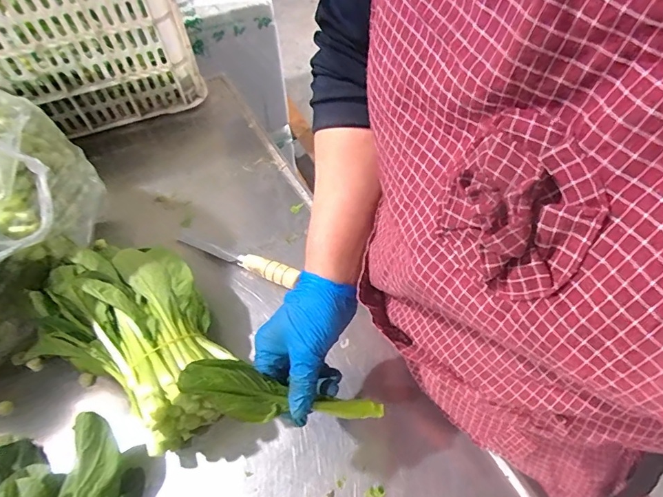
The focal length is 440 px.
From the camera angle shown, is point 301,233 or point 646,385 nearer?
point 646,385

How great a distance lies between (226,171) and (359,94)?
42.8 cm

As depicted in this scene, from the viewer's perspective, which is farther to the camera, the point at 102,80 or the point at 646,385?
the point at 102,80

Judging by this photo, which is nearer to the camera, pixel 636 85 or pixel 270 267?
pixel 636 85

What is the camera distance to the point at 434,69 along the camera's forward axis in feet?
0.658

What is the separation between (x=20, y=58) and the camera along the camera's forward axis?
0.707m

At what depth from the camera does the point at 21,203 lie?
531 mm

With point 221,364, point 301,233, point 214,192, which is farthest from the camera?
point 214,192

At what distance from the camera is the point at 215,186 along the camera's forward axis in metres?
0.729

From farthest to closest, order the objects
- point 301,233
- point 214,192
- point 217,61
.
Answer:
point 217,61 > point 214,192 > point 301,233

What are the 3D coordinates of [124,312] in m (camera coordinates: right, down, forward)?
(-0.214, 0.067, 0.476)

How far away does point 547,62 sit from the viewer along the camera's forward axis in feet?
0.509

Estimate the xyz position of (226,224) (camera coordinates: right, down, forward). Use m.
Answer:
(-0.153, -0.035, 0.667)

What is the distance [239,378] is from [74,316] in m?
0.237

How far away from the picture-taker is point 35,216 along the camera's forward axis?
54.5cm

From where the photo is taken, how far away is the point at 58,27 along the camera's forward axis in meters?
0.727

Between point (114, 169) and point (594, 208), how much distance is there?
810 mm

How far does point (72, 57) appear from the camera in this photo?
0.737 meters

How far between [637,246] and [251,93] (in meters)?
1.122

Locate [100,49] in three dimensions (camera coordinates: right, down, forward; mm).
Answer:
(-377, -327, 755)

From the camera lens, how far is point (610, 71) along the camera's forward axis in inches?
5.72

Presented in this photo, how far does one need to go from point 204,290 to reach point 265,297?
0.078 metres
